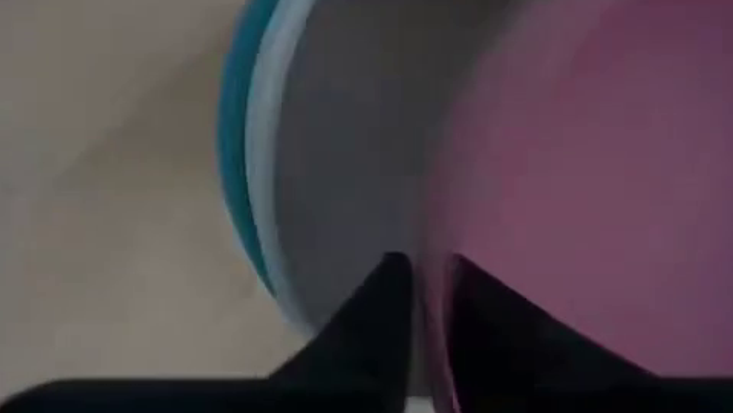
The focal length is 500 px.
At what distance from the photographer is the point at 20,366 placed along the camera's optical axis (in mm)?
197

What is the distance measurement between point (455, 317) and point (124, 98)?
0.519 feet

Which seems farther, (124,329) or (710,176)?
(124,329)

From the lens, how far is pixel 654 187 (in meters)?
0.117

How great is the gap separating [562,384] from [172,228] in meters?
0.182

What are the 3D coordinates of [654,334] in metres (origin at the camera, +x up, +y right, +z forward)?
(-0.033, 0.074, 0.125)

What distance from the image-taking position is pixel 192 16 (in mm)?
190

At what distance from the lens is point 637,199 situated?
11.7 centimetres

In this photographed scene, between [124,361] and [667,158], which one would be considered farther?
[124,361]

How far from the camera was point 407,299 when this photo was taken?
0.081 m

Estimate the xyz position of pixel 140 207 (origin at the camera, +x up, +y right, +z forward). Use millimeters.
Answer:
(0, -90, 200)

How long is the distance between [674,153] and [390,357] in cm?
9.4

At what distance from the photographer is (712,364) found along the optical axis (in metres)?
0.129

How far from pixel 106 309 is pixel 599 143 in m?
0.192

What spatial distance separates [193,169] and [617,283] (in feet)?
0.526

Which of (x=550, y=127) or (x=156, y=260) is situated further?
(x=156, y=260)

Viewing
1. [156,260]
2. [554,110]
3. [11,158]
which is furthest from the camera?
[156,260]

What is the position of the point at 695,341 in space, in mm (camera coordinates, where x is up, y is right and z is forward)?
(-36, 86, 128)

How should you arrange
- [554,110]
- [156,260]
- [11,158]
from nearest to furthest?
[554,110], [11,158], [156,260]

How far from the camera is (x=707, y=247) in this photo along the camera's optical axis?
0.125 m

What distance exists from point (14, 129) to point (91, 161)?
1.03 inches

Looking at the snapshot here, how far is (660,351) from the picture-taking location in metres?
0.126

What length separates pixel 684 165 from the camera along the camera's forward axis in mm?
118
